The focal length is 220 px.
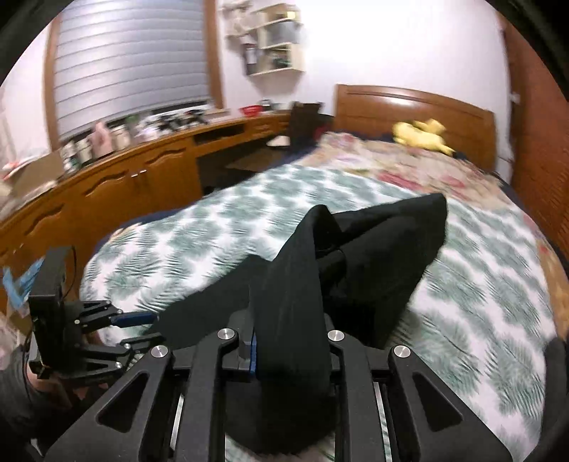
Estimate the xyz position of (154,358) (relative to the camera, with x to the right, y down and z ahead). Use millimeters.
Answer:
(-45, 44, 61)

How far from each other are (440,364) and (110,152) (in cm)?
163.2

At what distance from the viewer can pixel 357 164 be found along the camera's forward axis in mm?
1110

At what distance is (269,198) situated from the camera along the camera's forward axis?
756 mm

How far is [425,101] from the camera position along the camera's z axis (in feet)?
3.987

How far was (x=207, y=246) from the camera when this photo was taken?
541 mm

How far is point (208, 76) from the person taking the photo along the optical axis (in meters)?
1.523

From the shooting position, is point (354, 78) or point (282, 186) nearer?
point (282, 186)

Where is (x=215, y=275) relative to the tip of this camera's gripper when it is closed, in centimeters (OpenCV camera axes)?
(-13.7, 5.0, 32.3)

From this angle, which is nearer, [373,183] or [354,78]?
[373,183]

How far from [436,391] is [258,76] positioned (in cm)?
257.3

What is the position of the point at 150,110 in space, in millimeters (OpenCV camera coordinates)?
(-981, -961, 1263)

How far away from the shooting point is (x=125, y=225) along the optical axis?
23.82 inches

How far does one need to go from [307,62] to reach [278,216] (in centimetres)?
193.2

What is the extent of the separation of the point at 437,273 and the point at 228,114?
205.5cm

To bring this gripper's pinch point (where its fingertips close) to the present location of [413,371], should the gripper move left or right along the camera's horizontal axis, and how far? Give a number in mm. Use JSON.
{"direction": "right", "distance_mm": 45}

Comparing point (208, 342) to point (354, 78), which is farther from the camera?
point (354, 78)

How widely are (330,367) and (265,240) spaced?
48.1 centimetres

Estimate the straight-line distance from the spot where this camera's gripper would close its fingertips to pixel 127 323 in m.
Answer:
0.210

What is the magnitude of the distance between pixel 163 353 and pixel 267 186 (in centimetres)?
82.5

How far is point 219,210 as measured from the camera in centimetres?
71.1

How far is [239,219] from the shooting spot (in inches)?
25.27

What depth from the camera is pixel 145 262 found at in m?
0.478

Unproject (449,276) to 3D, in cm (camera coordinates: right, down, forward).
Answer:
(38.8, 9.2, 37.9)

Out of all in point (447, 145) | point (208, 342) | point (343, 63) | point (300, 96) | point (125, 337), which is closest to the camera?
point (208, 342)

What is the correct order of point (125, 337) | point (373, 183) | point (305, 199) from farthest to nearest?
1. point (373, 183)
2. point (305, 199)
3. point (125, 337)

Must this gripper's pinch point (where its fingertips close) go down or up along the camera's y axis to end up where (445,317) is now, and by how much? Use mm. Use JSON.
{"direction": "down", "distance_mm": 114}
